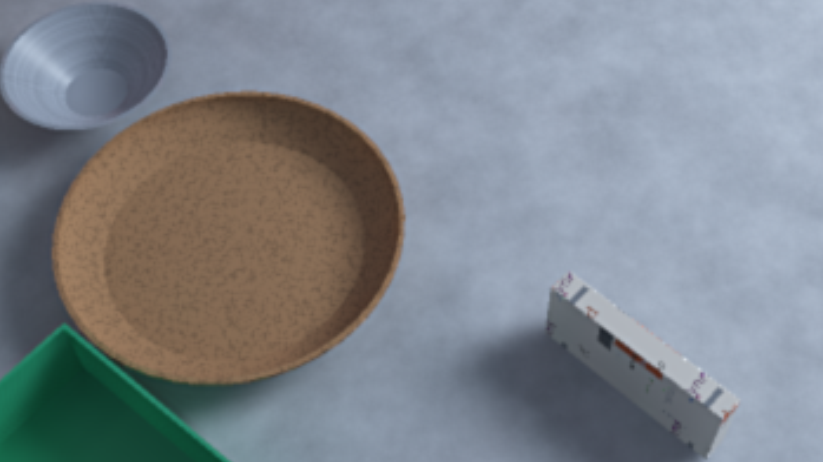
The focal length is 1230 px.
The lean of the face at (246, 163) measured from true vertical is 90 deg.
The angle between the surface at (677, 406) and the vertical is 0 deg.
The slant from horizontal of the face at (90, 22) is 43 deg.
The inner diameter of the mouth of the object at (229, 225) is 10.3 inches.
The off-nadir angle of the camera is 34 deg.
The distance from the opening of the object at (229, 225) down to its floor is 1.1 inches.
